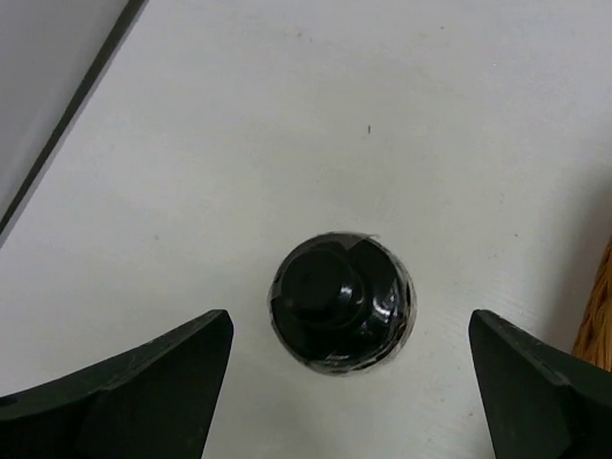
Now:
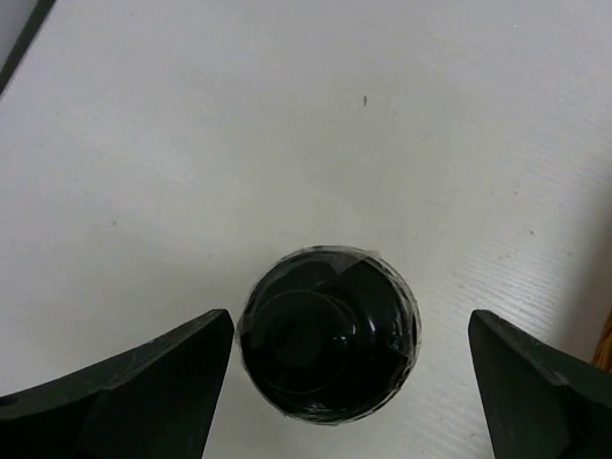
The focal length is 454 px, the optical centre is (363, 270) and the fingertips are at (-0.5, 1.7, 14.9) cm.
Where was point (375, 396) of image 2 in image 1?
[376, 343]
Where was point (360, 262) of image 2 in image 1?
[363, 240]
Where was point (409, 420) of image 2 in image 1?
[413, 401]
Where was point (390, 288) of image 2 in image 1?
[388, 262]
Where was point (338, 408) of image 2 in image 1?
[348, 355]
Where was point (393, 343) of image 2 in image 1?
[392, 304]
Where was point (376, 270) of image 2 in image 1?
[377, 247]
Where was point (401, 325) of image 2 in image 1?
[397, 289]
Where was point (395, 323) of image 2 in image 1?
[392, 288]
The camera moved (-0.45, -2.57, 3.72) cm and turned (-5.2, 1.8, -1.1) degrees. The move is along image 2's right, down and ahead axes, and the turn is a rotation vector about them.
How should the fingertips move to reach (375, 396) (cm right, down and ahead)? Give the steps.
Match in image 1: (376, 343)
Lens distortion: small
With the camera's turn undone = (376, 343) rotated by (5.2, -1.8, 1.1) degrees = (361, 301)
Parallax in y = 301 - 396 = -95 px
Pixels from centre = 301 - 270 = 31 px
Depth = (focal length · move down - pixels from centre · move ahead) / parallax = (454 · (-2.57) - 31 · 3.72) / (-95) = (-1166.78 - 115.32) / (-95) = -1282.1 / (-95) = 13.5 cm
Right of the camera = (x - centre x) · depth / focal length = (375 - 363) · 13.5 / 454 = 0.4 cm
Down from the camera = (y - centre y) · depth / focal length = (396 - 270) · 13.5 / 454 = 3.7 cm
Offset = (right, down, depth) - fingertips = (0.4, 3.7, 13.5) - (-0.5, 1.7, 14.9) = (0.9, 2.0, -1.4) cm
Between the fingers? maybe
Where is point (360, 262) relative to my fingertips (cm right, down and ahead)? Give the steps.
Match in image 1: (363, 240)
Lens distortion: small
With the camera's turn undone = (363, 240) rotated by (5.2, -1.8, 1.1) degrees = (350, 198)
Parallax in y = 198 - 262 = -64 px
Pixels from centre = 198 - 270 = -72 px
Depth = (focal length · move down - pixels from centre · move ahead) / parallax = (454 · (-2.57) - (-72) · 3.72) / (-64) = (-1166.78 - (-267.84)) / (-64) = -898.94 / (-64) = 14.0 cm
Right of the camera = (x - centre x) · depth / focal length = (360 - 363) · 14.0 / 454 = -0.1 cm
Down from the camera = (y - centre y) · depth / focal length = (262 - 270) · 14.0 / 454 = -0.2 cm
Offset = (right, down, depth) - fingertips = (-0.1, -0.2, 14.0) - (-0.5, 1.7, 14.9) = (0.4, -1.9, -0.9) cm
Between the fingers? no
